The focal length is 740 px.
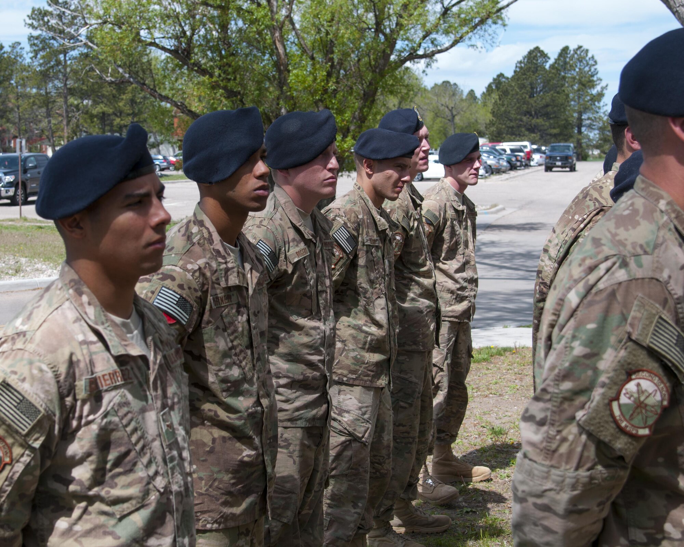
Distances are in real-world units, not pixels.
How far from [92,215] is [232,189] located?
3.28 ft

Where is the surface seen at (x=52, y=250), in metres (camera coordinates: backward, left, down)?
(-13.95, 5.44, -0.43)

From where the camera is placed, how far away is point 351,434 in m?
3.84

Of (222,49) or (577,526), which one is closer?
(577,526)

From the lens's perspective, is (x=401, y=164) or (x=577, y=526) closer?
(x=577, y=526)

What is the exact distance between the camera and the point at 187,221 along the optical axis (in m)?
2.90

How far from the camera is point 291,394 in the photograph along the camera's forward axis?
3359mm

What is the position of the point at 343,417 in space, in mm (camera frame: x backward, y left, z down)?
(-3881, -6, 754)

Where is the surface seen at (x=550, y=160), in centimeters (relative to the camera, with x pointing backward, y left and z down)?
(-5469, -1534, -835)

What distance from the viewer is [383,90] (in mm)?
12992

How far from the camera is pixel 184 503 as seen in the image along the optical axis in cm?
202

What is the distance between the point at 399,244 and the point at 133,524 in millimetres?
3053

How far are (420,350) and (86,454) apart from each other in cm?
307

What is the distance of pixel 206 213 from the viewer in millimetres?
2928

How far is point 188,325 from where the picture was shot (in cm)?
260

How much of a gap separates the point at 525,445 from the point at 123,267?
3.71 feet

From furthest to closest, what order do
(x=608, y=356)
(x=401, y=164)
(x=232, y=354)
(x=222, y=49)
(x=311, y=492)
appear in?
(x=222, y=49)
(x=401, y=164)
(x=311, y=492)
(x=232, y=354)
(x=608, y=356)

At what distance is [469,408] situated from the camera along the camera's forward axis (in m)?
6.77

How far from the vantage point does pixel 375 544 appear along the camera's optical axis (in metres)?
4.42

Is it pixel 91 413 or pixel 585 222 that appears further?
pixel 585 222

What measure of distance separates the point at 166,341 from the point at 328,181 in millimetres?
1811

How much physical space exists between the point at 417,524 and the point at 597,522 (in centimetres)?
320

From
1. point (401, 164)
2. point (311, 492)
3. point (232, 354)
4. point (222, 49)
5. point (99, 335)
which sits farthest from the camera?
point (222, 49)
